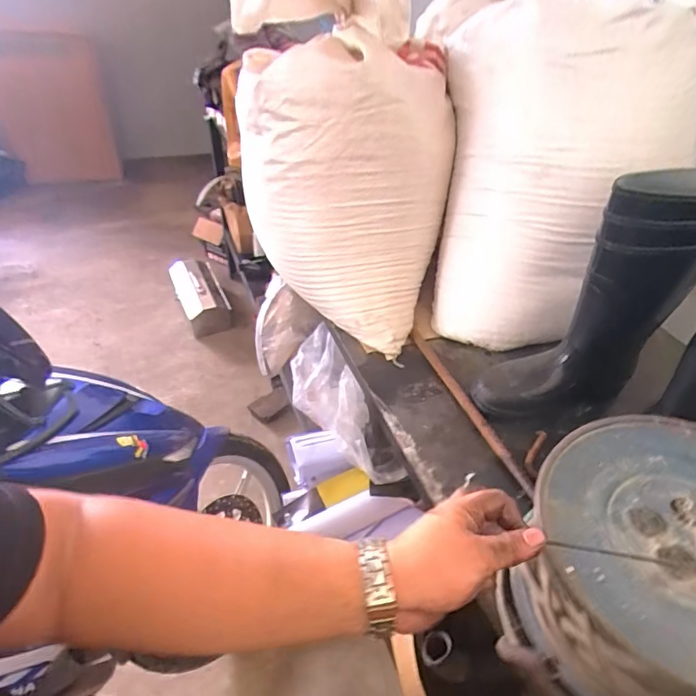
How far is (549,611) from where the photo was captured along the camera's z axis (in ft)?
1.57

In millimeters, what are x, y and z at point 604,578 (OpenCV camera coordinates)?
(214, 192, 400)

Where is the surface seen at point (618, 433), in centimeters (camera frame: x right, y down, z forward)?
(28.2, 8.9, 50.0)

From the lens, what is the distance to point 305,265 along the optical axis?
2.840 ft

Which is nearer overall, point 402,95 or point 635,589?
point 635,589

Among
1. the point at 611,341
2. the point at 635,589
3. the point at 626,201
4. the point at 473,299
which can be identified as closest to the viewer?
the point at 635,589

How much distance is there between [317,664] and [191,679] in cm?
31.5

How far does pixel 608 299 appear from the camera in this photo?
645mm

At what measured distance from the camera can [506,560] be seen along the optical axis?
337 millimetres

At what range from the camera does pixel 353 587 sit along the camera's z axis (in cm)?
32.3

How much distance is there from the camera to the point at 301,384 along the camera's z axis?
3.719 feet

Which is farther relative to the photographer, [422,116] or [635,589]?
[422,116]

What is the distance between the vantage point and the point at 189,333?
7.146 ft

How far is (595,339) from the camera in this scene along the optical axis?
68.0cm

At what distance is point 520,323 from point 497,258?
0.390 ft

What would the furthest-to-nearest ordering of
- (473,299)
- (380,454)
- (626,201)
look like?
(380,454) → (473,299) → (626,201)

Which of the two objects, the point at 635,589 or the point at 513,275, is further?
the point at 513,275

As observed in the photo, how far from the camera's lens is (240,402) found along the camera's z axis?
74.82 inches

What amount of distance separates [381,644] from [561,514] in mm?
1038

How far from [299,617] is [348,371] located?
2.554 feet

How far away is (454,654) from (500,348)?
0.52 metres

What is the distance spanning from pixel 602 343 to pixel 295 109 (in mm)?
555

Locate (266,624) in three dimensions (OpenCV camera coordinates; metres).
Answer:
(-0.055, 0.187, 0.325)
